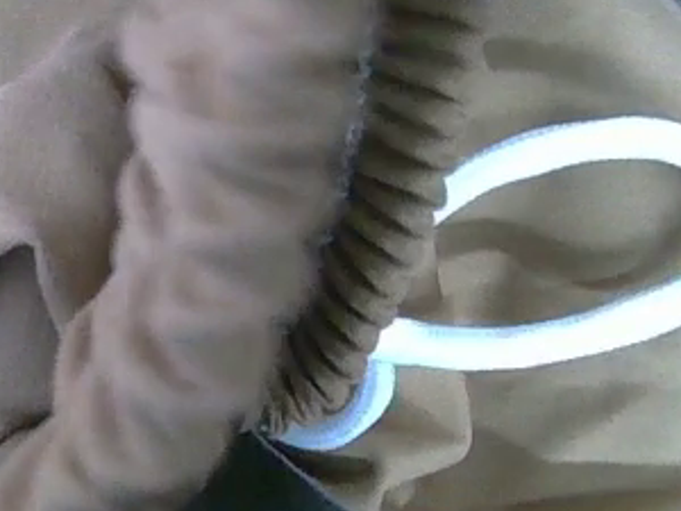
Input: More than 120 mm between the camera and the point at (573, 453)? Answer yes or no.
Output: Yes
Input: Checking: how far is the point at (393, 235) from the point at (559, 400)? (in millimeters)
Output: 65
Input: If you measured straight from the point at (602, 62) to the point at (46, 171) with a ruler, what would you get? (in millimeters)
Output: 81
